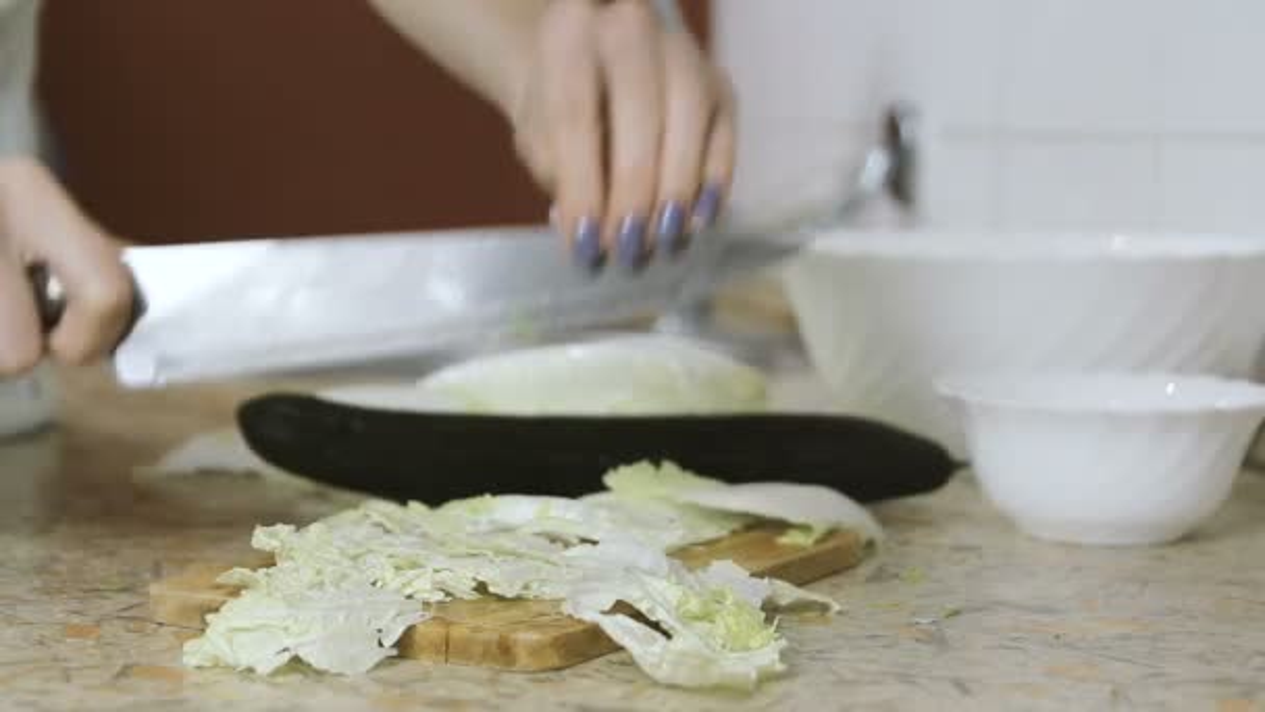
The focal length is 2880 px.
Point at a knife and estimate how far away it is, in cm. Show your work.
Pixel: (381, 296)
Endpoints: (44, 321), (793, 246)
Size in the image = sqrt((793 - 44)^2 + (321 - 246)^2) = 753 px
Physical size: about 27.0 cm
Depth = focal length * physical size / size in the image = 2880 * 27.0 / 753 = 103.3 cm
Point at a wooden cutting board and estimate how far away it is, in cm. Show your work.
Pixel: (525, 621)
Endpoints: (157, 621), (862, 552)
Size in the image = sqrt((862 - 157)^2 + (621 - 552)^2) = 708 px
Physical size: about 21.4 cm
Depth = focal length * physical size / size in the image = 2880 * 21.4 / 708 = 87.1 cm
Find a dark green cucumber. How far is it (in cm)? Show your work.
Pixel: (575, 450)
Endpoints: (250, 444), (949, 456)
Size in the image = sqrt((949 - 250)^2 + (456 - 444)^2) = 699 px
Physical size: about 25.3 cm
Depth = focal length * physical size / size in the image = 2880 * 25.3 / 699 = 104.2 cm
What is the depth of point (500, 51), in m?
1.11
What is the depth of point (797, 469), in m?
1.04
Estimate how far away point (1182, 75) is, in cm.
127.2
